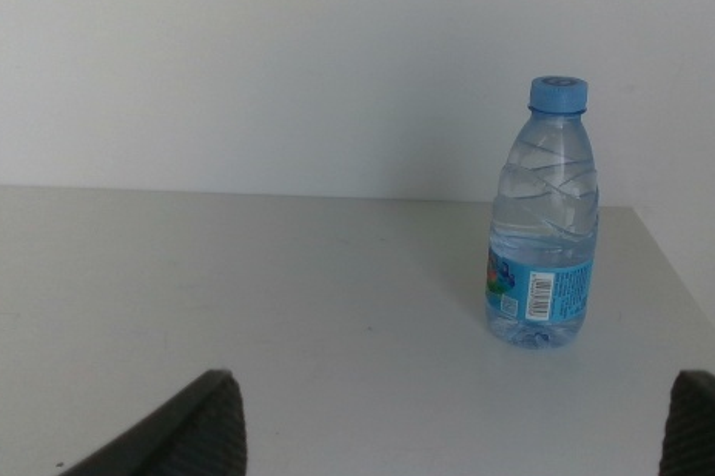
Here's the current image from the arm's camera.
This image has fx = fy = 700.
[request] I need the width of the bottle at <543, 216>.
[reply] 6.1cm
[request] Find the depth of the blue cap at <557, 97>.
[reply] 38.3cm
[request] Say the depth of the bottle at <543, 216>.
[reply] 40.8cm
